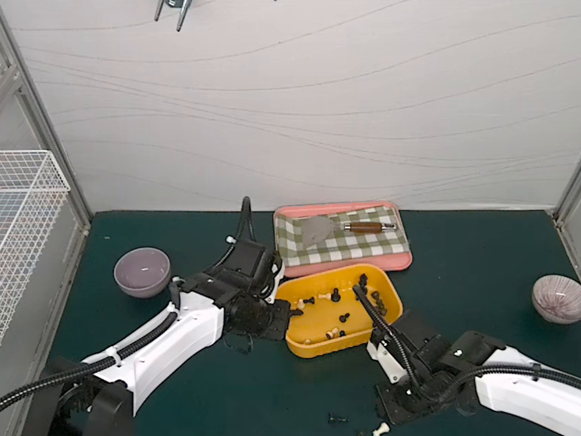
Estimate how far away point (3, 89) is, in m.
0.890
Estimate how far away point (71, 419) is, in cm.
51.8
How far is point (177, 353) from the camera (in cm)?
56.2
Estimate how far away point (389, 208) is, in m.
1.240
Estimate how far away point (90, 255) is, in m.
1.151
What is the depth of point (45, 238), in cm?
75.0
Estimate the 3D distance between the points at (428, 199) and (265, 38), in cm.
55.7
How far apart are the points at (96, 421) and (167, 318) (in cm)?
13.8
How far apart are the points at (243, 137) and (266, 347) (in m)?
0.510
